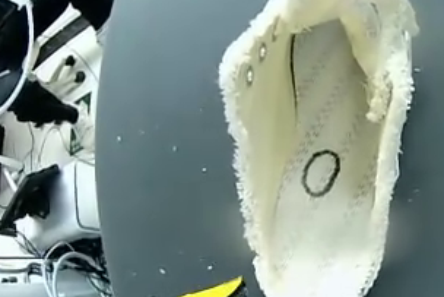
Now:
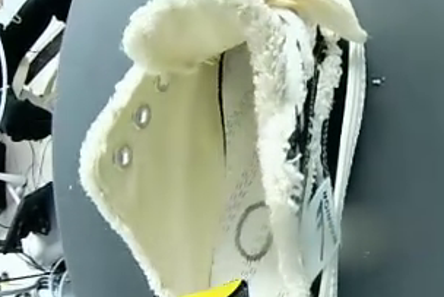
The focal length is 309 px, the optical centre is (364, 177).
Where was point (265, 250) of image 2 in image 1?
[328, 188]
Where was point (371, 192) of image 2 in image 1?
[413, 151]
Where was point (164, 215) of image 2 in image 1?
[262, 137]
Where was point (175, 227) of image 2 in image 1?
[266, 151]
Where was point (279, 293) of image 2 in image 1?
[338, 226]
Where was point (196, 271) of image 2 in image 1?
[270, 198]
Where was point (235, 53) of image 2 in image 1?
[306, 35]
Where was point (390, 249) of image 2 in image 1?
[428, 197]
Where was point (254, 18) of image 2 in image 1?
out of view
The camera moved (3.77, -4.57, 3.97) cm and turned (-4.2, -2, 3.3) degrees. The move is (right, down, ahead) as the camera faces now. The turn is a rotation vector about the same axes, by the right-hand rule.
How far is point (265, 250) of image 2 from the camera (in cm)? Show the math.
Same point in image 1: (328, 188)
Lens distortion: too large to triangulate
Depth ≈ 16.0 cm
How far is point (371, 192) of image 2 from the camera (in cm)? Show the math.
Same point in image 1: (413, 151)
Lens distortion: small
Without the rotation = (413, 151) rotated by (4.2, 2, -3.3) degrees = (422, 125)
Shift in y = 125 − 192 = -67 px
Pixels from centre = 125 − 177 = -52 px
Depth = (focal length × move down − pixels from centre × move ahead) ÷ shift = (309 × (-4.57) − (-52) × 3.97) ÷ (-67) = (-1412.13 − (-206.44)) ÷ (-67) = -1205.69 ÷ (-67) = 18.0 cm
